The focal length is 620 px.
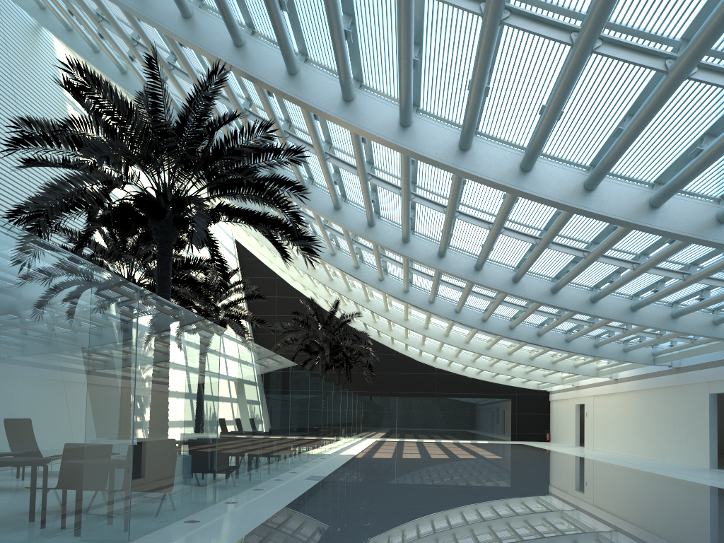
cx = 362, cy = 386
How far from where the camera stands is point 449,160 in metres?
9.12

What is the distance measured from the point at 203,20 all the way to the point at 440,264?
7.61 metres

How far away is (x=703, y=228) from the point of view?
28.9 feet

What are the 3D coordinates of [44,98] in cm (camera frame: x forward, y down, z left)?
(1880, -877, 967)

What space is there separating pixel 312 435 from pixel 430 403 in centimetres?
2083

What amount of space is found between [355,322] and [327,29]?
31.4 m

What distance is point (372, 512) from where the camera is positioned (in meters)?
8.95

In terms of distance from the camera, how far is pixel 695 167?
7.53 m

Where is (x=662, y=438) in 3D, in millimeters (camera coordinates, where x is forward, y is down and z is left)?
(21979, 1847, -10702)

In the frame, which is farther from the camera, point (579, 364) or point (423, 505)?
point (579, 364)

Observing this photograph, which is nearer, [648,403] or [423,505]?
[423,505]

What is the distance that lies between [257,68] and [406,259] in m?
8.14

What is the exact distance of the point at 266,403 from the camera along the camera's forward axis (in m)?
12.4

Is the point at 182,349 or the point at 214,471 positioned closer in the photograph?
the point at 182,349

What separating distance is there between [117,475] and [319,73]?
22.1ft

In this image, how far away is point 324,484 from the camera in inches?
489

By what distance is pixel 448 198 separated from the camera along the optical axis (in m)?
11.4

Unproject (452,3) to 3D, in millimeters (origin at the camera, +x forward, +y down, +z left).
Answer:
(6242, -3879, -920)

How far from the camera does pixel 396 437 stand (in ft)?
126

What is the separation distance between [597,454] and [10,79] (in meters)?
24.1

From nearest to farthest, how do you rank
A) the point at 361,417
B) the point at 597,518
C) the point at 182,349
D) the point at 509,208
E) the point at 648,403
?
the point at 182,349, the point at 597,518, the point at 509,208, the point at 648,403, the point at 361,417

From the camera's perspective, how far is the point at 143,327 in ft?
21.5

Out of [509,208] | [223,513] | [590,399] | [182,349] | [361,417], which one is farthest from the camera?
[361,417]
